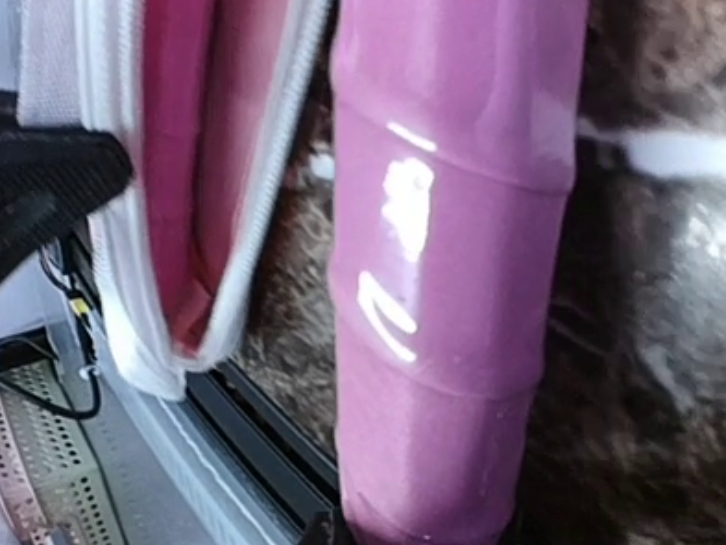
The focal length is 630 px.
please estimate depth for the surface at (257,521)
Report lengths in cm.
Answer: Roughly 21.7cm from the viewpoint.
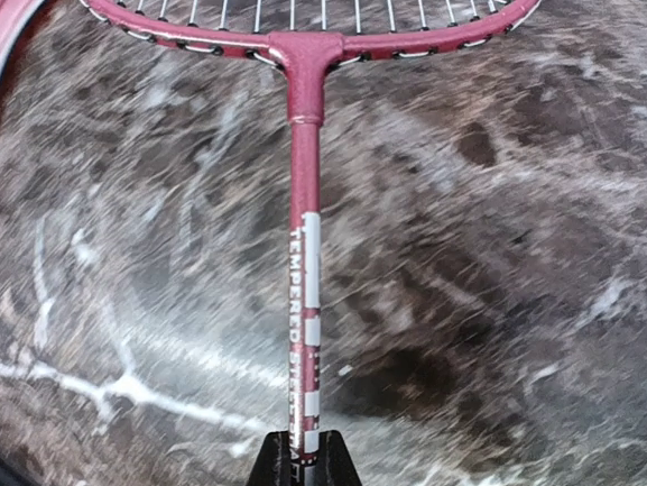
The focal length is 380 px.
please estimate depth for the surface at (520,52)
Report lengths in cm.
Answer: Roughly 12.4cm from the viewpoint.
